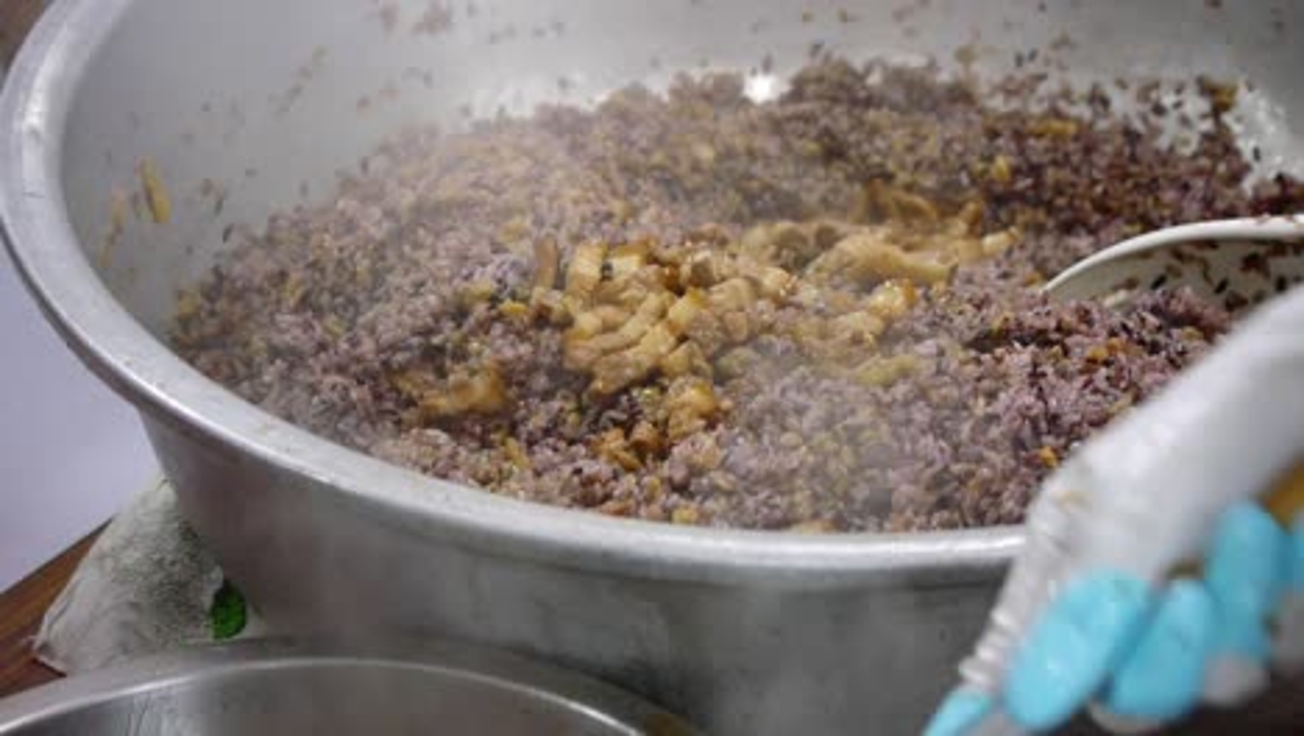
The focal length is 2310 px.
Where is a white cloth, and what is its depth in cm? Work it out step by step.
Location: (135, 592)
Opposite edges: (54, 667), (193, 533)
Size in pixels = √((193 - 54)² + (667 - 533)²) = 193 px
Real size ≈ 10.0 cm
Depth = focal length × real size / size in pixels = 2310 × 10.0 / 193 = 119.7 cm
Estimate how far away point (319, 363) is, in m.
1.176
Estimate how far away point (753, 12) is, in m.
1.501
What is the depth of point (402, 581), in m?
0.966
